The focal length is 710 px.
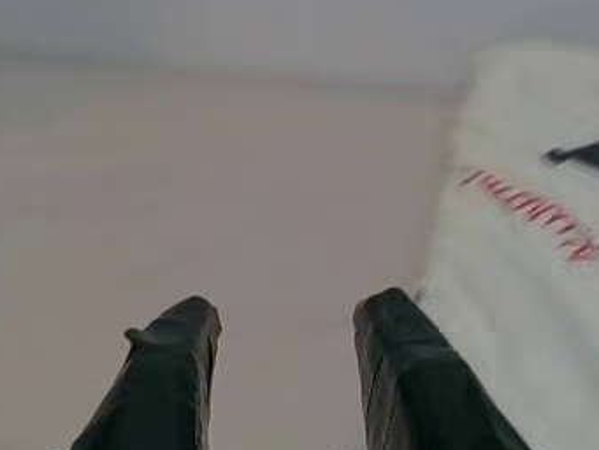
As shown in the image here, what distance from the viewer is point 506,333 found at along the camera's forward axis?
19.89 inches

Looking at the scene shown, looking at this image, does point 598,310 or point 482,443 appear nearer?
point 482,443

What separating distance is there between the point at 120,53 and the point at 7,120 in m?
0.188

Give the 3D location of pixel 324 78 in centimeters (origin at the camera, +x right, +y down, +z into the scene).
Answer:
(2.9, -18.1, 89.7)

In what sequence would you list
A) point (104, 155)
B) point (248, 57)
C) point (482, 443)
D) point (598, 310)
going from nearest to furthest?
point (482, 443) → point (598, 310) → point (104, 155) → point (248, 57)

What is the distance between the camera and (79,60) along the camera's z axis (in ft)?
3.178

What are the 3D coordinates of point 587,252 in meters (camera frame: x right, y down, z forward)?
(0.219, 0.021, 0.576)

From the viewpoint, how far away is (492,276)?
1.817 ft

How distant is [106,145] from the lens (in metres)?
0.794

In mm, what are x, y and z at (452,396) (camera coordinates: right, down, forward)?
(16, 18, 76)

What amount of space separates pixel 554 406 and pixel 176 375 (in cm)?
42.5

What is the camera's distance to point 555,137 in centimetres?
69.5

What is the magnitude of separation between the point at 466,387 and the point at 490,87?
734 mm

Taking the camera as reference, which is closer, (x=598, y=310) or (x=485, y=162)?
(x=598, y=310)

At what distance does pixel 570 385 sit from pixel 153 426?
446mm

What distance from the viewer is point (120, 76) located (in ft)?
3.018

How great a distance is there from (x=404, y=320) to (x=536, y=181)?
0.587 metres

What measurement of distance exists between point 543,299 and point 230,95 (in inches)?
18.72

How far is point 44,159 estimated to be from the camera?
0.776 meters

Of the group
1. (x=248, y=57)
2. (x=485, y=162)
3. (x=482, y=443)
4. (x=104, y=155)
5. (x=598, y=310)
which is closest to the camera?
(x=482, y=443)

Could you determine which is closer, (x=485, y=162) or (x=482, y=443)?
(x=482, y=443)

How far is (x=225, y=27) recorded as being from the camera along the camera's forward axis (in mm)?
893

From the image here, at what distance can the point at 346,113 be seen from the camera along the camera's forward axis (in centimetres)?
84.0
